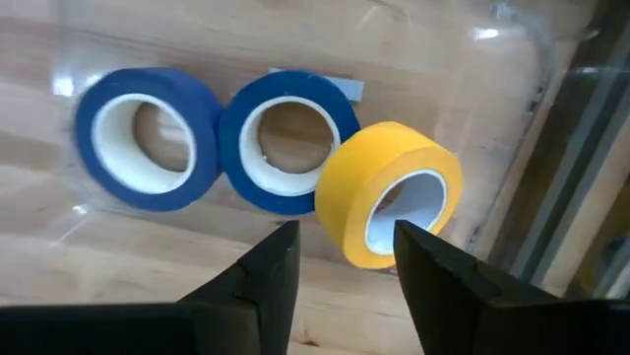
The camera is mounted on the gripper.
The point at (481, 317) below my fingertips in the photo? Yes.
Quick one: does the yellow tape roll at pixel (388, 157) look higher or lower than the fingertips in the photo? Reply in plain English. The yellow tape roll at pixel (388, 157) is higher in the photo.
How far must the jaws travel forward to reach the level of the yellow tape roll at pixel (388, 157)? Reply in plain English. Along the tool axis, the yellow tape roll sits beyond the tool tip by 2.0 cm.
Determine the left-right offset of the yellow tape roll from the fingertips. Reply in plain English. Lining my fingers up with the yellow tape roll takes a sideways move of 1.5 cm to the right.
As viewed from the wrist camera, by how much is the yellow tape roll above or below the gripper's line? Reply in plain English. In the eye-in-hand camera, the up/down gap between the gripper's aim and the yellow tape roll is 2.0 cm up.
